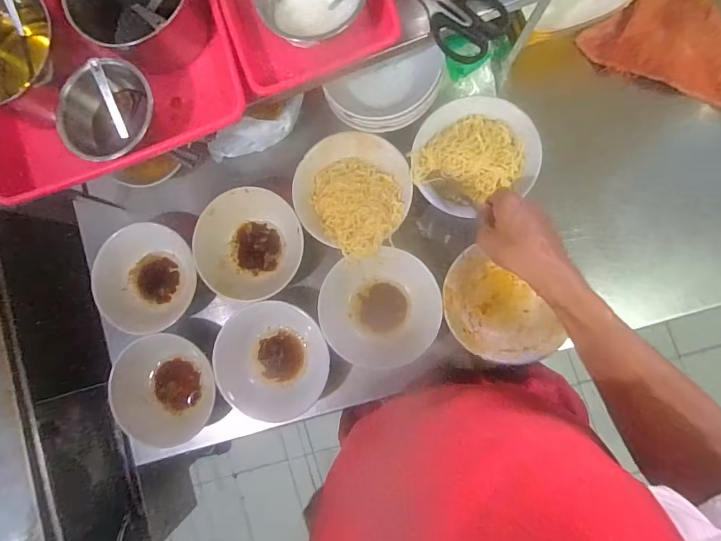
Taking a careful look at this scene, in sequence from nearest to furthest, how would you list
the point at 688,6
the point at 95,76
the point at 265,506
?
the point at 95,76, the point at 688,6, the point at 265,506

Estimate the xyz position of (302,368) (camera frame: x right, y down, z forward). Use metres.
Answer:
(-0.082, 0.136, 0.576)

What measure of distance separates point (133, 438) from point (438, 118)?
64.2cm

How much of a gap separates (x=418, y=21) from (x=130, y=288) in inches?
21.07

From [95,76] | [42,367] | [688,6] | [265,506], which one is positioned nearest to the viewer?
[95,76]

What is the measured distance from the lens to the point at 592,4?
56.8 cm

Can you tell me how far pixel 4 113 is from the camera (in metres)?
0.453

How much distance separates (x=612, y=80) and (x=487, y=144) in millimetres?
198

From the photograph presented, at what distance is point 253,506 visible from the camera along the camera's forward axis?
55.23 inches

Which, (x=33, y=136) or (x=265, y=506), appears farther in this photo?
(x=265, y=506)

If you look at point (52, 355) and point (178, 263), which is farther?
point (52, 355)

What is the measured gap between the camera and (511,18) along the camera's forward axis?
1.781 feet

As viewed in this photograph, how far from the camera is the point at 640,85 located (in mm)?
584

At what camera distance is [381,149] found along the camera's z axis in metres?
0.569

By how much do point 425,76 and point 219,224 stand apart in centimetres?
34.6

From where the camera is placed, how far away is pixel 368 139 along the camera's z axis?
0.563 metres

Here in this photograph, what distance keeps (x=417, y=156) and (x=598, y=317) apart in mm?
290

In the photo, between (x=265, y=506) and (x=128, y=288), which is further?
(x=265, y=506)

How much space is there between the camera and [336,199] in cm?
56.8

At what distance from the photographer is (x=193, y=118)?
0.481 metres

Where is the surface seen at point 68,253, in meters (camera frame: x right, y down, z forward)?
(-0.530, -0.030, 0.718)

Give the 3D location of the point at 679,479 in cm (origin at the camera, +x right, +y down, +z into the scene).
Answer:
(25.5, 16.8, 35.8)

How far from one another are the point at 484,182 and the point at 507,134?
69 millimetres
